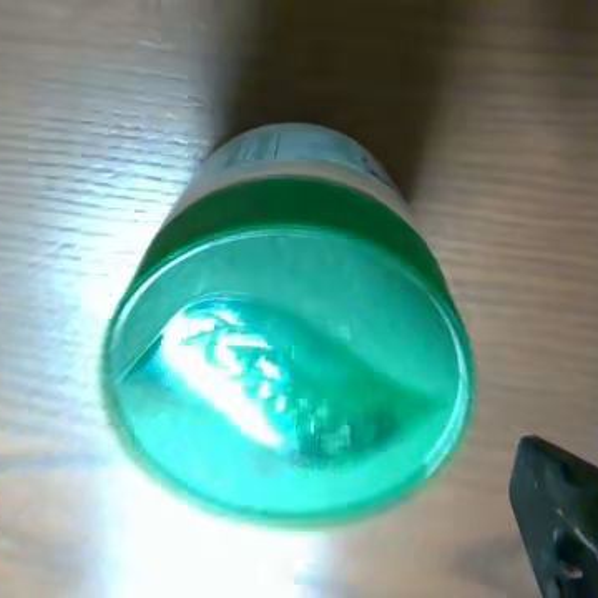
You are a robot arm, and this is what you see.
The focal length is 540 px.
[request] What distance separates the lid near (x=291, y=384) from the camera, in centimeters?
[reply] Roughly 9.6 cm
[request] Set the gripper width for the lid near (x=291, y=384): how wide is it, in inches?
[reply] Roughly 2.6 in
